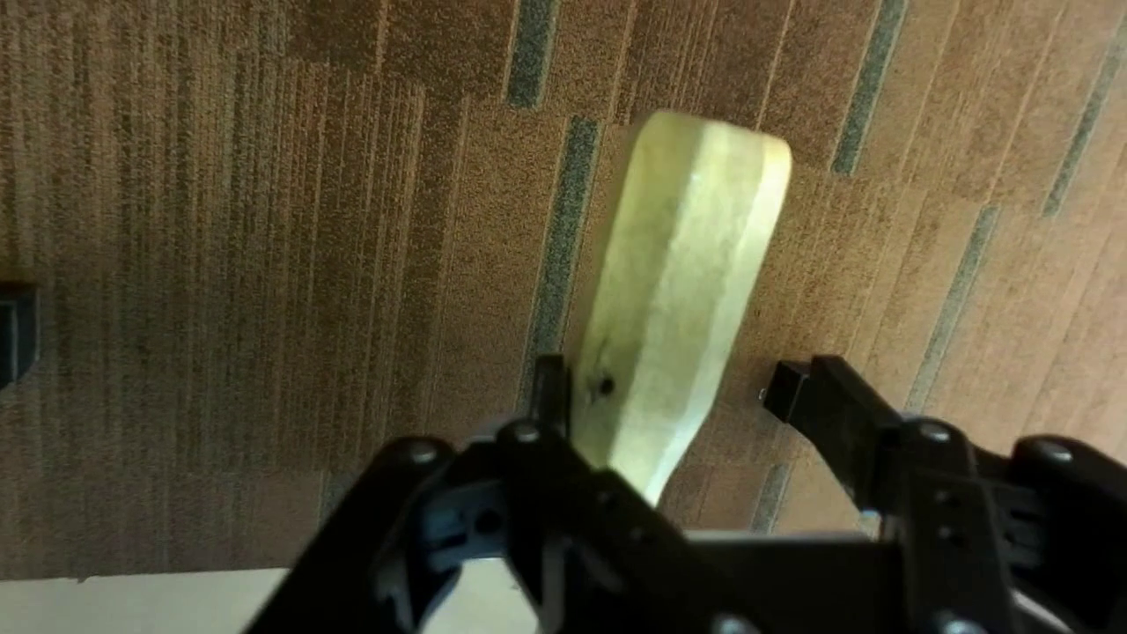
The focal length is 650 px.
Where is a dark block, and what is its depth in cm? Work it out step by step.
Pixel: (16, 332)
Opposite edges: (18, 281), (18, 379)
Apparent size = 379 - 281 = 98 px
True size ≈ 11.8 cm
Distance = focal length · true size / apparent size = 650 · 11.8 / 98 = 78.3 cm
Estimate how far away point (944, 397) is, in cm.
152.7
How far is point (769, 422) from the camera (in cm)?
133.7
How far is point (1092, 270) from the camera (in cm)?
152.1
